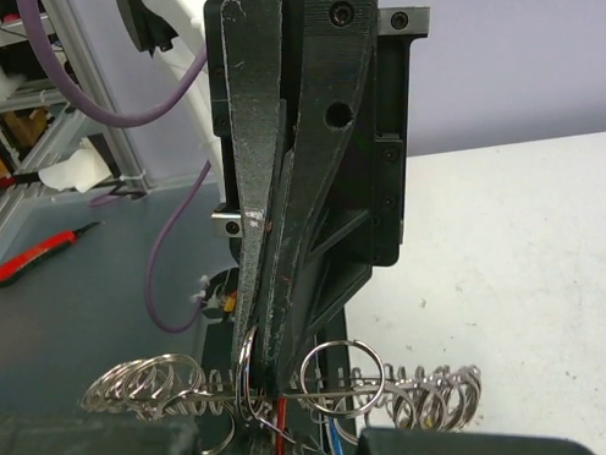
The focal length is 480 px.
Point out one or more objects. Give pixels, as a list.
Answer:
- keyring (427, 393)
- thin red key (280, 444)

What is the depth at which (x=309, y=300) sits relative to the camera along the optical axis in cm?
13.2

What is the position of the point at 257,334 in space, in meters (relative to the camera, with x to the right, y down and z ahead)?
(-0.011, 0.025, 0.113)

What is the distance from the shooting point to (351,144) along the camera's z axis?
0.482ft

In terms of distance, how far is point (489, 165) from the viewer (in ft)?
2.423

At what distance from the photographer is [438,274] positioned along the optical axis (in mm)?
599

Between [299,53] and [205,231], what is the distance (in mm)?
605

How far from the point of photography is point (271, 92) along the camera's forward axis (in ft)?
0.453

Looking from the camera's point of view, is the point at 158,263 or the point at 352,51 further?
the point at 158,263

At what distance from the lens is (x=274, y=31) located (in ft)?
0.459

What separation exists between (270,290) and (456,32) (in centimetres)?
66.9

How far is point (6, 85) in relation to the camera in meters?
1.277

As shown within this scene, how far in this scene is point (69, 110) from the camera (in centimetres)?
117.9

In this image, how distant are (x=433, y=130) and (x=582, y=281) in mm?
330

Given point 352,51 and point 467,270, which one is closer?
point 352,51

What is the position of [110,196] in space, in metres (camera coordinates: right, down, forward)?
(-0.343, -0.055, 0.837)

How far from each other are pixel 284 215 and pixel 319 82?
0.041 m

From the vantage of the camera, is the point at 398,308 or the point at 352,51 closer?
the point at 352,51
